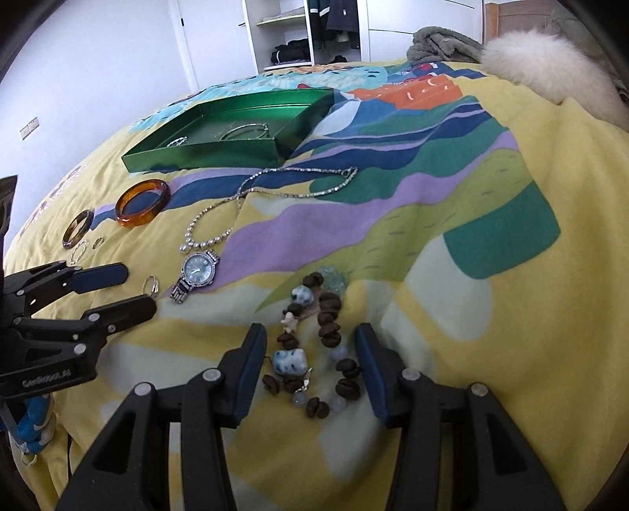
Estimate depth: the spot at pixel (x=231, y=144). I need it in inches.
Around 8.4 inches
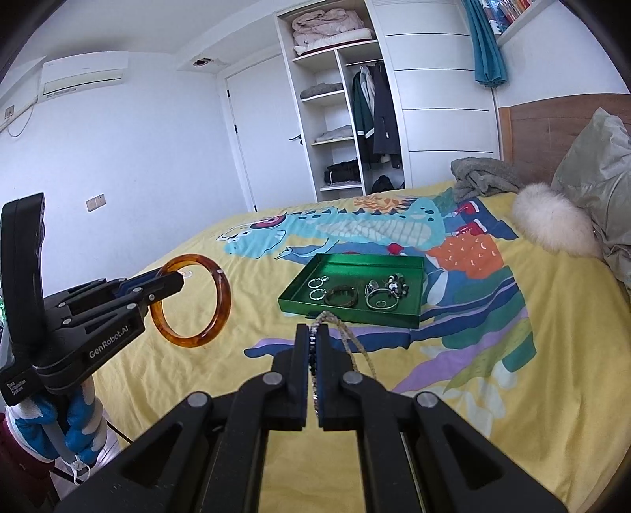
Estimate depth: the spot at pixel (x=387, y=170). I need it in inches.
Around 71.7 inches
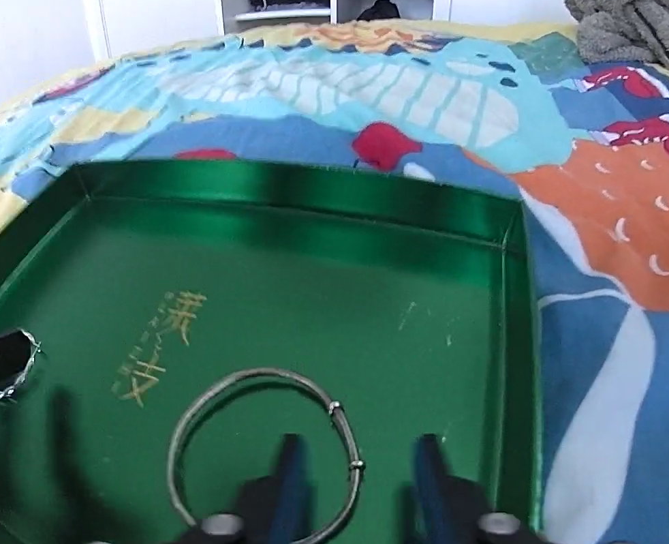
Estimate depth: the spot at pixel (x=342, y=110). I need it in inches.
Around 12.8 inches
